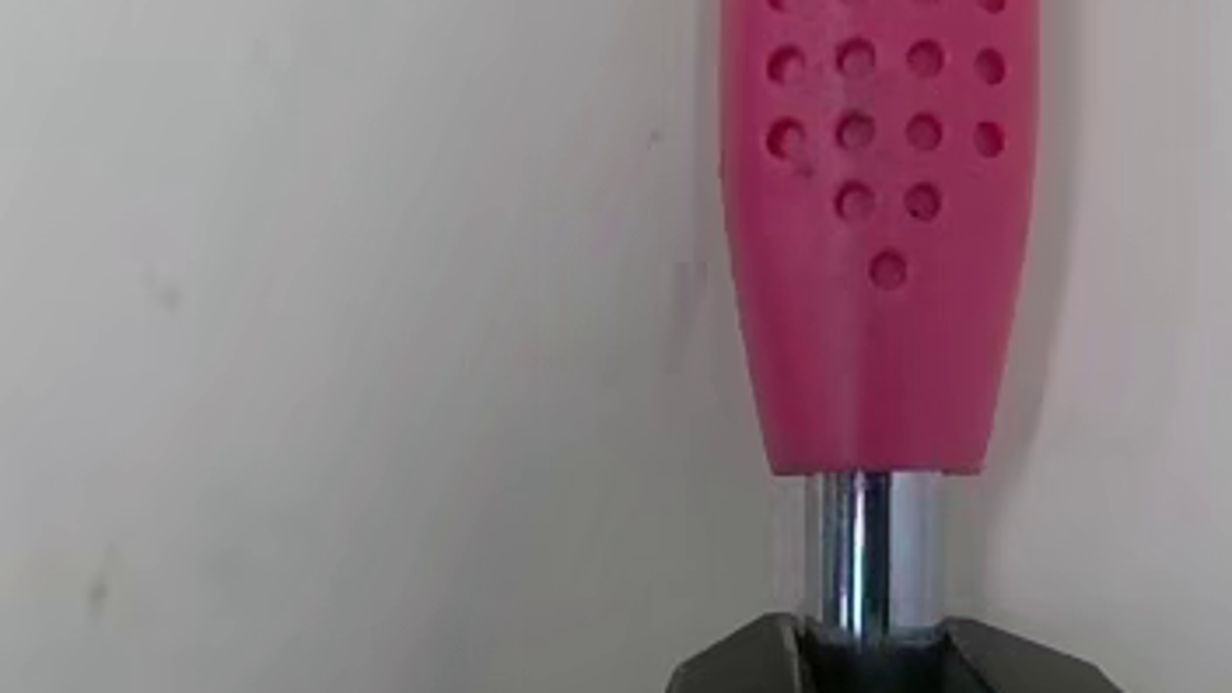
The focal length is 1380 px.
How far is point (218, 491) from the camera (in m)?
0.107
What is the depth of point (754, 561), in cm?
10.3
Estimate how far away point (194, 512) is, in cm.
10.7
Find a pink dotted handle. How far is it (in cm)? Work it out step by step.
Location: (883, 57)
Edge pixels: (722, 89), (1034, 89)
Apparent size = 1034 − 722 = 312 px
Physical size ≈ 2.1 cm
Distance = focal length × physical size ÷ apparent size = 1380 × 2.1 ÷ 312 = 9.3 cm
